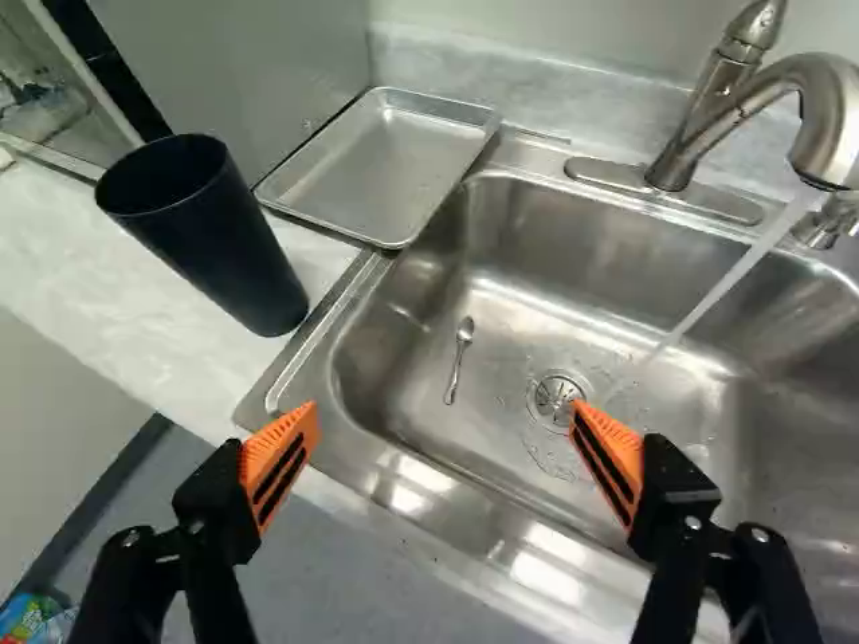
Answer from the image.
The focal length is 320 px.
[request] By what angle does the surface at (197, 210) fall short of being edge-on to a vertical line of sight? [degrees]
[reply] 6
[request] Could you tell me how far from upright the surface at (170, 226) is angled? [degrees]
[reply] 6
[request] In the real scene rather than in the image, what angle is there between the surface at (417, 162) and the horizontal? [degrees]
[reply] 2
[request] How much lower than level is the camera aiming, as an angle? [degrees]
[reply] 59
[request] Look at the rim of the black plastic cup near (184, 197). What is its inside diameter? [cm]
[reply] 8
